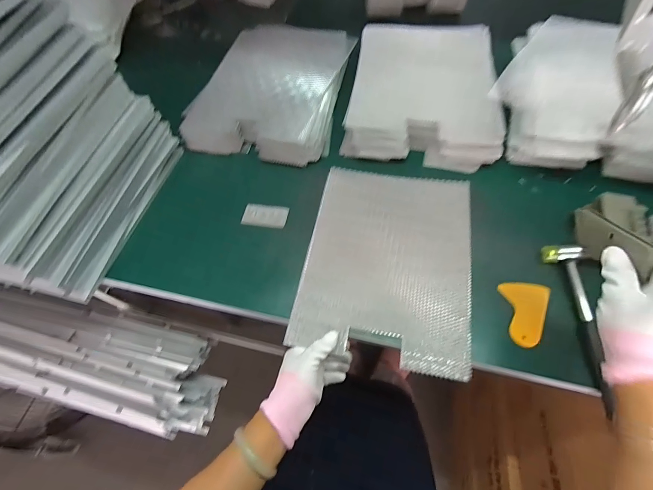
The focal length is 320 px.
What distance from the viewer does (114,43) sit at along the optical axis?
78.8 cm

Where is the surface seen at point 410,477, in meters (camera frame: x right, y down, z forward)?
(0.139, 0.385, 0.536)

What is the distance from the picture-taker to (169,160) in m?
0.63

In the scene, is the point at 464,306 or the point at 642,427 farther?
the point at 464,306

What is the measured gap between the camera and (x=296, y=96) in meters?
0.63

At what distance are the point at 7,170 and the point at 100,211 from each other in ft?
0.43

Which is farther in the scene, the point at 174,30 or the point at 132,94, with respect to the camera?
the point at 174,30

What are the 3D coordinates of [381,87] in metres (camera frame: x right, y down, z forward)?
(0.107, -0.307, 0.630)

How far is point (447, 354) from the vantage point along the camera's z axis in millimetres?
434

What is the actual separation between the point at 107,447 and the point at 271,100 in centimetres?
114.7

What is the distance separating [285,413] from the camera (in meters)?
0.37

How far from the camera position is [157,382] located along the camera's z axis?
56.5cm

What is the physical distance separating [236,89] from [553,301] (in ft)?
2.20

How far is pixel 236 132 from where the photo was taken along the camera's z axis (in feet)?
2.05

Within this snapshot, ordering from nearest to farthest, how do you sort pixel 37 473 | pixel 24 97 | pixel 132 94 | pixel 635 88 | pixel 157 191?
pixel 635 88 < pixel 24 97 < pixel 132 94 < pixel 157 191 < pixel 37 473

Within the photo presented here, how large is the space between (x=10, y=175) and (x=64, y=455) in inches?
41.01

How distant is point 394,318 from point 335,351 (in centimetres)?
9.8

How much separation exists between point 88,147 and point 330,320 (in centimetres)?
44.4

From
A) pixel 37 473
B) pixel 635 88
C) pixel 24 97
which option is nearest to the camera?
pixel 635 88

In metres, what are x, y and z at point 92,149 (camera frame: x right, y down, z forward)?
(-0.354, -0.144, 0.490)

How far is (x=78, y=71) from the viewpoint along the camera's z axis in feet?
1.50

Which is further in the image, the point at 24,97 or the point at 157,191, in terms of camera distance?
the point at 157,191

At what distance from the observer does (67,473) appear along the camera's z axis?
3.246 feet
